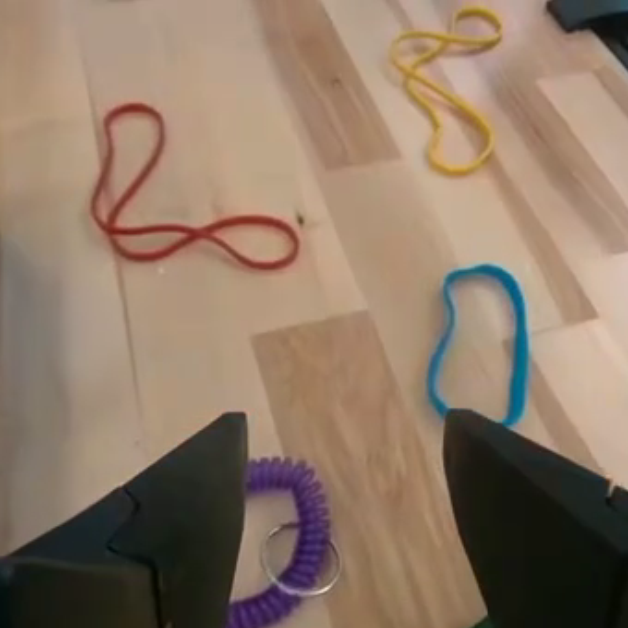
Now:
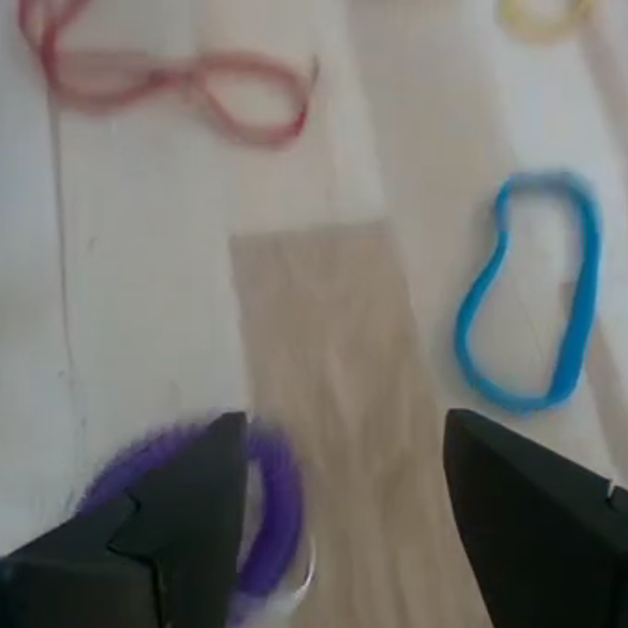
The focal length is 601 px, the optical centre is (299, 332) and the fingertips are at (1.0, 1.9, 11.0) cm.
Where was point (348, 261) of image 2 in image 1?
[340, 342]
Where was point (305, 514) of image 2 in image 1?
[331, 526]
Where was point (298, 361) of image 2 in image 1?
[312, 415]
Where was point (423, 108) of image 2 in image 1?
[381, 231]
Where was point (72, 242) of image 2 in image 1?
[139, 351]
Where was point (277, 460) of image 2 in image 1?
[305, 487]
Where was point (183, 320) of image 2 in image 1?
[224, 396]
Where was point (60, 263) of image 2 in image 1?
[130, 365]
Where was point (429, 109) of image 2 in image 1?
[385, 232]
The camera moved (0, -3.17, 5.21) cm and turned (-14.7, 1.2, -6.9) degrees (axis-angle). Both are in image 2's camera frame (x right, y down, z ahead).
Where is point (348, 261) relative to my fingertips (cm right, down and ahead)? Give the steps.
Same point in image 1: (340, 342)
Lens distortion: small
Corrected for the turn = (340, 342) rotated by (14.7, -1.2, 6.9) degrees = (336, 190)
Disparity in y = 190 − 261 = -71 px
Pixels from centre = 190 − 332 = -142 px
Depth = (focal length × move down − pixels from centre × move ahead) ÷ disparity = (601 × (-3.17) − (-142) × 5.21) ÷ (-71) = (-1905.17 − (-739.82)) ÷ (-71) = -1165.35 ÷ (-71) = 16.4 cm
Right of the camera = (x − centre x) × depth ÷ focal length = (348 − 299) × 16.4 ÷ 601 = 1.3 cm
Down from the camera = (y − centre y) × depth ÷ focal length = (261 − 332) × 16.4 ÷ 601 = -1.9 cm
Offset = (right, down, depth) − fingertips = (1.3, -1.9, 16.4) − (1.0, 1.9, 11.0) = (0.3, -3.8, 5.4) cm
Would closing now pinch that exact spot? no
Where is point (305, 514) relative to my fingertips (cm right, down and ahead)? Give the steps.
Same point in image 1: (331, 526)
Lens distortion: small
Corrected for the turn = (331, 526) rotated by (14.7, -1.2, 6.9) degrees = (304, 367)
Disparity in y = 367 − 514 = -147 px
Pixels from centre = 367 − 332 = 35 px
Depth = (focal length × move down − pixels from centre × move ahead) ÷ disparity = (601 × (-3.17) − 35 × 5.21) ÷ (-147) = (-1905.17 − 182.35) ÷ (-147) = -2087.52 ÷ (-147) = 14.2 cm
Right of the camera = (x − centre x) × depth ÷ focal length = (305 − 299) × 14.2 ÷ 601 = 0.1 cm
Down from the camera = (y − centre y) × depth ÷ focal length = (514 − 332) × 14.2 ÷ 601 = 4.3 cm
Offset = (right, down, depth) − fingertips = (0.1, 4.3, 14.2) − (1.0, 1.9, 11.0) = (-0.9, 2.4, 3.2) cm
Would closing now pinch that exact spot? no
